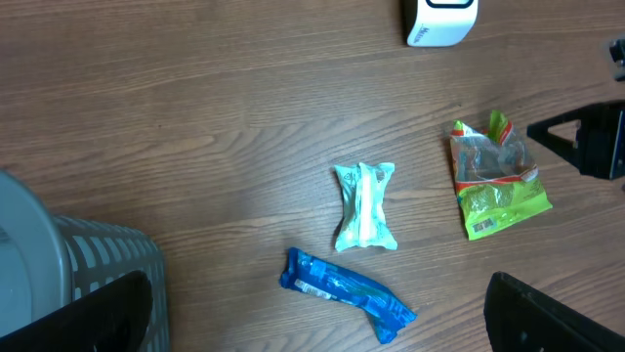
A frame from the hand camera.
(1) From what you can see, is the green snack bag @ x=502, y=196 too wide to fit between fingers opened to 30 cm? True or false?
Solution: False.
(2) In the photo, does the white printed label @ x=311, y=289 lie right or left of the green snack bag @ x=502, y=196?
Solution: left
(3) Hey, in this wrist-cam shot, is the white printed label down or up from the green snack bag @ x=502, y=196?
Solution: down
